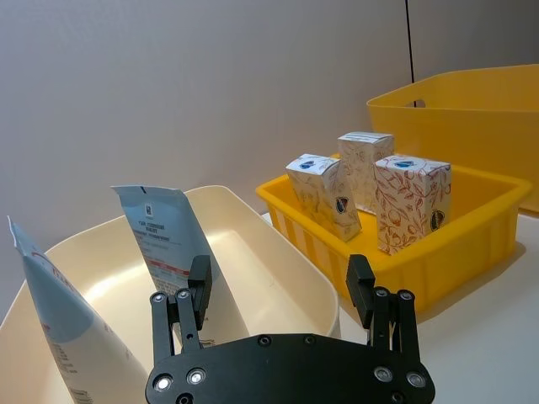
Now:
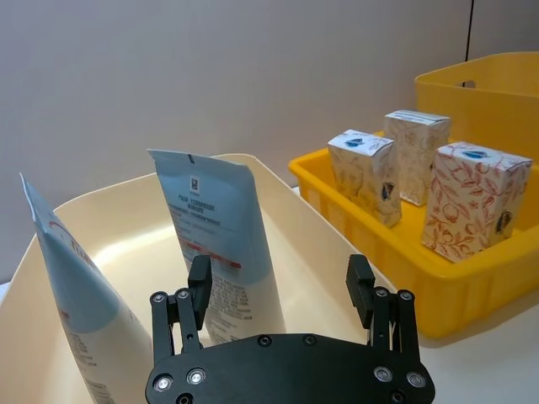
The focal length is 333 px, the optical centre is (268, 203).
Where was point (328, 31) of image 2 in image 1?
[281, 70]
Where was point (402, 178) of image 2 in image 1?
[360, 192]
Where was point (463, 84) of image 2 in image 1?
[414, 103]
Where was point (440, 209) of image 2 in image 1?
[387, 215]
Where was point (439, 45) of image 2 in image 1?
[385, 72]
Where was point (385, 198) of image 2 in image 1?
[341, 211]
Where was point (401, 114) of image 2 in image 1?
[351, 135]
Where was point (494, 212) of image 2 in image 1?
[425, 212]
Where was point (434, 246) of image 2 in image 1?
[388, 249]
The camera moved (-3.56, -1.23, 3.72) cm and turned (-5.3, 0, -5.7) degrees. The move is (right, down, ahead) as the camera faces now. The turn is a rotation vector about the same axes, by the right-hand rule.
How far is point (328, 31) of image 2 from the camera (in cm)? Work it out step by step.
Match in image 1: (281, 70)
Lens distortion: small
With the camera's turn undone = (281, 70) rotated by (5.3, 0, 5.7) degrees = (297, 35)
Parallax in x = 297 - 328 = -31 px
Pixels from centre = 297 - 268 = 29 px
Depth = (focal length * move right - pixels from centre * move ahead) / parallax = (333 * (-3.56) - 29 * 3.72) / (-31) = (-1185.48 - 107.88) / (-31) = -1293.36 / (-31) = 41.7 cm
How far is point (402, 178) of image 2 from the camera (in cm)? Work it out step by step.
Match in image 1: (360, 192)
Lens distortion: small
With the camera's turn undone = (360, 192) rotated by (5.3, 0, 5.7) degrees = (363, 170)
Parallax in x = 363 - 402 = -39 px
Pixels from centre = 363 - 268 = 95 px
Depth = (focal length * move right - pixels from centre * move ahead) / parallax = (333 * (-3.56) - 95 * 3.72) / (-39) = (-1185.48 - 353.4) / (-39) = -1538.88 / (-39) = 39.5 cm
